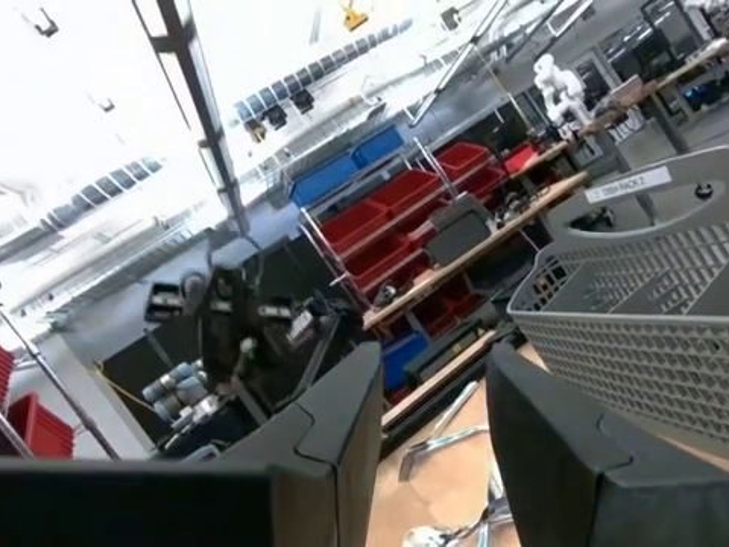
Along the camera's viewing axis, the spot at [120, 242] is 4.5 meters out.
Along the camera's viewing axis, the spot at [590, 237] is 0.5 meters out.
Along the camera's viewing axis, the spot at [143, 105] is 3.7 meters out.
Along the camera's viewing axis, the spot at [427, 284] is 3.3 meters out.
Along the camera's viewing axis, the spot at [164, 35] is 2.3 meters out.
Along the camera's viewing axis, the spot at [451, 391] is 0.8 meters out.
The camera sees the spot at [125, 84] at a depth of 3.4 meters.
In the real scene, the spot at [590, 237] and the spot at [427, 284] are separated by 2.9 meters, point to point.
